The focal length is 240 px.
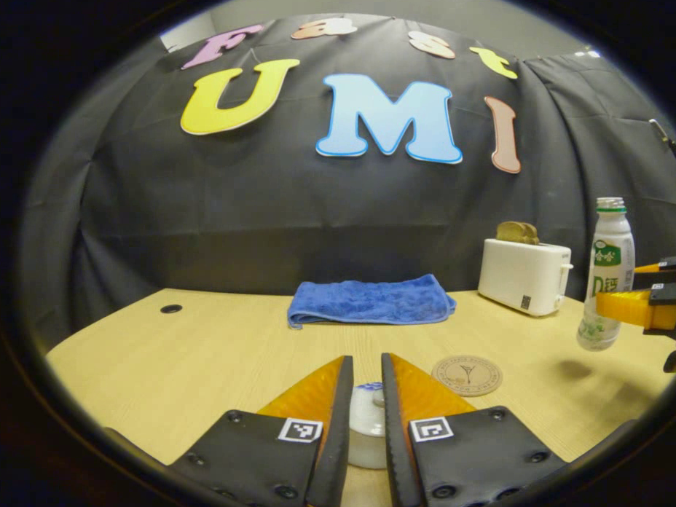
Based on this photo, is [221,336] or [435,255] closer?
[221,336]

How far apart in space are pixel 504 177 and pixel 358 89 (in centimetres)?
53.0

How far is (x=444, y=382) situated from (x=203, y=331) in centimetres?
41.3

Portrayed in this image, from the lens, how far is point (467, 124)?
0.51 m

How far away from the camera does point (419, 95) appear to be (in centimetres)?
49.9

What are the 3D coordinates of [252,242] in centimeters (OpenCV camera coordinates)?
(-21.6, -3.0, 55.3)

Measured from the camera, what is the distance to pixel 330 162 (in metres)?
0.53

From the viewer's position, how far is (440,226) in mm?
555

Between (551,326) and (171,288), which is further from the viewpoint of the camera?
(171,288)

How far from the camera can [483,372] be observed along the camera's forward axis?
8.62 inches

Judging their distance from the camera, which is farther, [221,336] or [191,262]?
[191,262]

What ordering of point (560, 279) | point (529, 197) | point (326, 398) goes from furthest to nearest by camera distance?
point (529, 197) → point (560, 279) → point (326, 398)

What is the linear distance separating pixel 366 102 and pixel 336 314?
619 millimetres

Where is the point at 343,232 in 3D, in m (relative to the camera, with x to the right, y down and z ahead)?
(0.013, -0.057, 0.557)

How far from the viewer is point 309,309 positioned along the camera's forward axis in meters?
0.43

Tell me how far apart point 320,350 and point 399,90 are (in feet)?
2.51

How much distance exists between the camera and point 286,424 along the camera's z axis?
0.06 m

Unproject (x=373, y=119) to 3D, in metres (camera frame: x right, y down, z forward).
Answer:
(0.084, -0.409, 0.515)

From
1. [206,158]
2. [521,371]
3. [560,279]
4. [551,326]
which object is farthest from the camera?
[206,158]

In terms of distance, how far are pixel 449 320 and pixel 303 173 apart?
0.51 m

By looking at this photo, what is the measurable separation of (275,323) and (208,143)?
1.797 feet

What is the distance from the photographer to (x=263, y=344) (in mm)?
341

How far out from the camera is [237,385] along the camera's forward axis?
22.6cm
